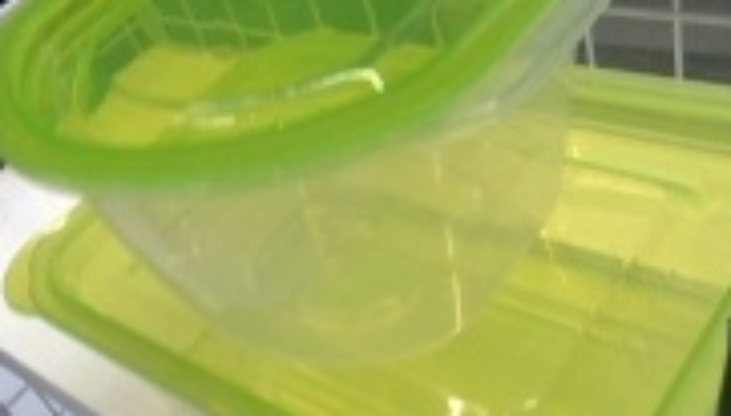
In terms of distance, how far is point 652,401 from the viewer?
13.9 centimetres

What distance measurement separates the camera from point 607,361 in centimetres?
15.0

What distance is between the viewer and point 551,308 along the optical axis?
6.54 inches

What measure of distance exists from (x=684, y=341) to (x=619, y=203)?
0.129ft

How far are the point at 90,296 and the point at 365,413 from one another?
74 millimetres

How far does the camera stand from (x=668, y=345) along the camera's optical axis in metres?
0.148

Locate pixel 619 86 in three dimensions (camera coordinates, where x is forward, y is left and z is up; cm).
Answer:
(19.3, -5.3, 2.5)

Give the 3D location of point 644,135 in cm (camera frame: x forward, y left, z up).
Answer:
(18.9, -5.7, 1.5)

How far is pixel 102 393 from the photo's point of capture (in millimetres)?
231

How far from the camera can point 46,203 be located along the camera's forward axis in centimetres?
31.5

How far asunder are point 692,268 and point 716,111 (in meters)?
0.037

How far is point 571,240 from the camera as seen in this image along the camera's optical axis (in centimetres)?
17.7

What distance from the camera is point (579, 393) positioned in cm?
14.6

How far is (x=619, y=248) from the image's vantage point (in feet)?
0.561

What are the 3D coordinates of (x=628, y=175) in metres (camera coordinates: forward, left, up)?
(0.183, -0.052, 0.006)
